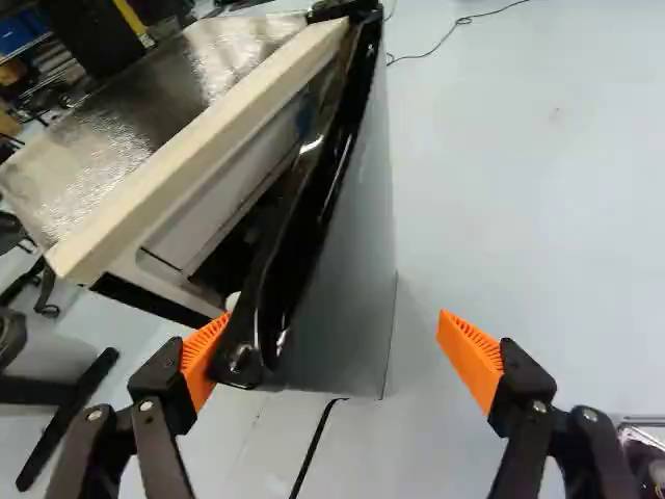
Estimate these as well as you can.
point x=559, y=277 distance from lens: 875 millimetres
farther from viewpoint point x=607, y=458 vs point x=494, y=176: Point x=494, y=176
est. distance point x=559, y=277 to point x=417, y=338: 560 millimetres
Distance (point x=532, y=114, point x=92, y=237): 1853 millimetres
